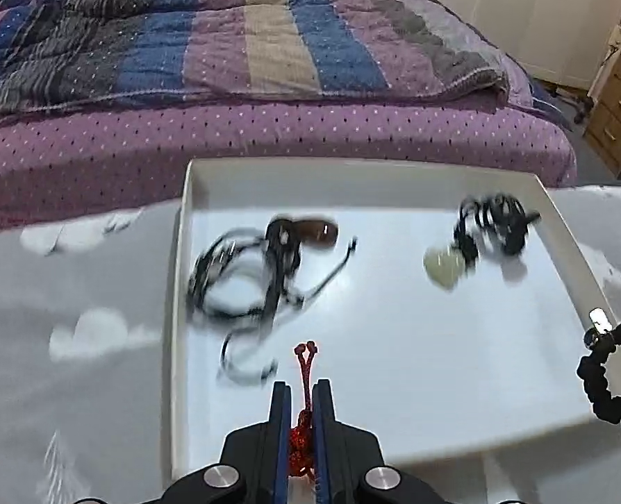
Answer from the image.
Is the striped quilt at (202, 28) located more distant from the camera compared to the brown pendant at (317, 232)?
[A] Yes [B] No
A
how far is the brown pendant at (317, 232) from the pale green pendant at (446, 269) in real life
[A] 104 millimetres [B] 193 millimetres
A
how far away is the pale green pendant at (446, 269) from the camera in this shot
[A] 1474 millimetres [B] 688 millimetres [C] 321 millimetres [D] 3159 millimetres
C
What's the depth of the white tray at (570, 263) in this frame?
[A] 335 millimetres [B] 182 millimetres
A
At what distance from the camera does the surface at (123, 152) appear?
[A] 224 millimetres [B] 859 millimetres [C] 439 millimetres [D] 114 millimetres
B
How far back from the lens is the surface at (549, 89)?
[A] 5436 millimetres [B] 2461 millimetres [C] 3658 millimetres [D] 1656 millimetres
B
Is the distance from the camera to the surface at (419, 19) greater than the distance to the surface at (553, 9)?
[A] No [B] Yes
A
Depth reading at the surface at (576, 250)?
[A] 484 millimetres [B] 328 millimetres
B
